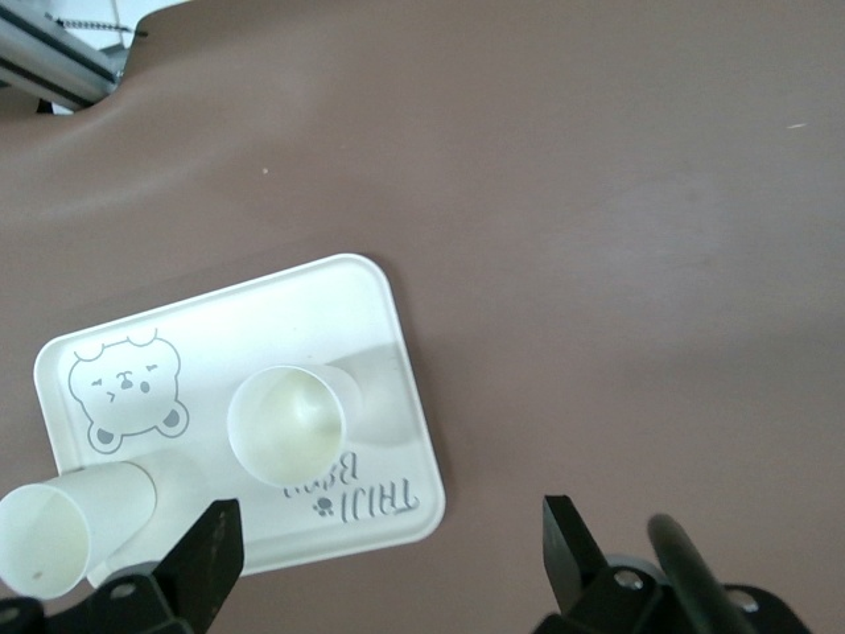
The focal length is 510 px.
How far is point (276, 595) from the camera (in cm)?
40.8
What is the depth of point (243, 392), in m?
0.333
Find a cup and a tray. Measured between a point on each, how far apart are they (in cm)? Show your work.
Cup: at (62, 522), depth ≈ 36.0 cm
Tray: at (136, 388), depth ≈ 41.8 cm
Gap in the image plane ≈ 8.9 cm
Depth gap = 41.8 - 36.0 = 5.8 cm
Total distance = √(gap in the image plane² + depth gap²) = √(8.9² + 5.8²) = 10.6 cm
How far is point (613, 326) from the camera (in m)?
0.368
